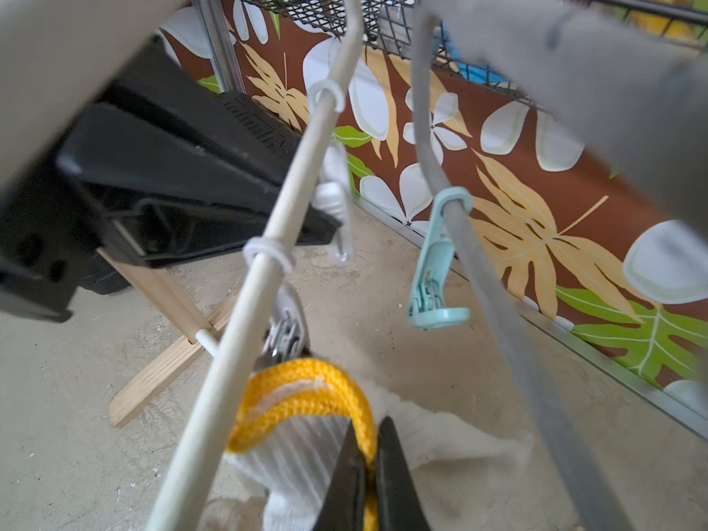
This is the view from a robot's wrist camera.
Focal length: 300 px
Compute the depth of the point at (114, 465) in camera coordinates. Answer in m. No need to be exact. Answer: 0.31 m
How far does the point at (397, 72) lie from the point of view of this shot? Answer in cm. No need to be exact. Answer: 37 cm
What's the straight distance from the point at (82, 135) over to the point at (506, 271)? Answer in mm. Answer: 444 mm
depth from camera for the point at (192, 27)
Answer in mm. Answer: 560 mm
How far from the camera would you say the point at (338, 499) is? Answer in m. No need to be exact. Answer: 0.06 m
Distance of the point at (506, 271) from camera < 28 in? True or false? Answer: True
